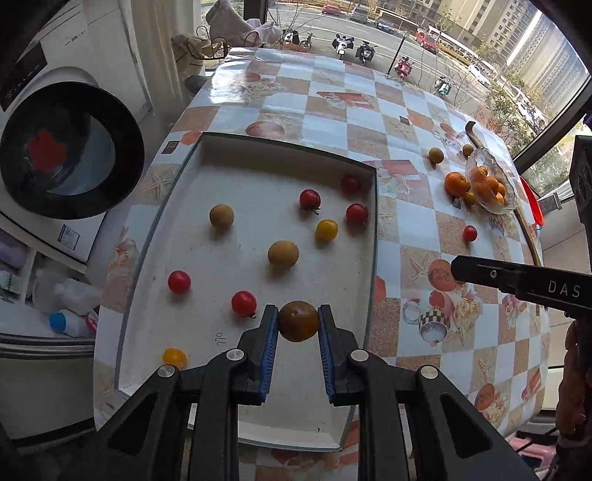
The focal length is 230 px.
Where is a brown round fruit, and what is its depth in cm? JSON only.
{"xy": [298, 320], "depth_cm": 10.9}
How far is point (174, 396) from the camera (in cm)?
5.5
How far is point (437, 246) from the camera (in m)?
0.257
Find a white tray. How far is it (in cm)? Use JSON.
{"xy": [255, 155], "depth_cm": 25.0}
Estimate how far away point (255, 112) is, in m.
0.292
